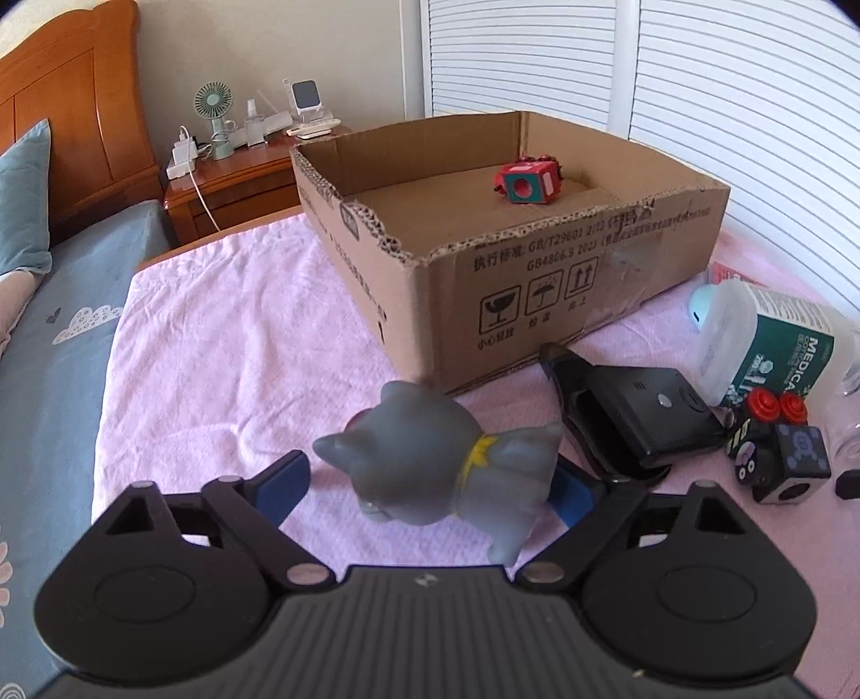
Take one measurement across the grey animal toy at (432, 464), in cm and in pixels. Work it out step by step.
True span ≈ 4.4 cm
Endpoints: (415, 526), (451, 398)
Span in the image = sqrt((451 - 415)^2 + (526 - 398)^2) = 133 px
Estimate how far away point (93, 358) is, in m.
0.349
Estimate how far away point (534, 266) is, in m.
0.152
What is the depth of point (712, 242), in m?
0.225
